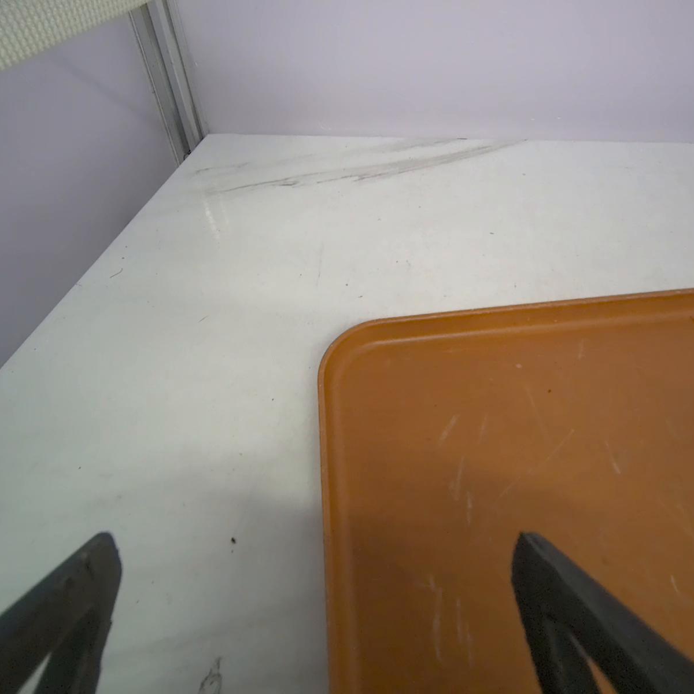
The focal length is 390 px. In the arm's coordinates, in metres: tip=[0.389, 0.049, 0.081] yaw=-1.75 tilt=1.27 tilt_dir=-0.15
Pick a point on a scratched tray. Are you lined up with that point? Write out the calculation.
Scratched tray: at (618, 450)
Going straight down, the gripper lands at: (332, 622)
Offset right in the image ≈ 0.119 m
Offset up in the image ≈ 0.052 m
Image right, in the arm's axes = (cos(yaw), sin(yaw)) = (cos(-1.75), sin(-1.75)) = (-0.178, -0.984)
Image up, in the arm's axes = (-sin(yaw), cos(yaw)) = (0.984, -0.178)
Move = offset right · image right + offset up · image up = 0.119 · (-0.178, -0.984) + 0.052 · (0.984, -0.178) = (0.030, -0.126) m
Goal = tip + move = (0.389, 0.049) + (0.030, -0.126) = (0.419, -0.077) m
Length of the move = √(0.030² + (-0.126)²) = 0.130 m
Lined up (within 0.02 m)? 0.130 ≥ 0.02, so no
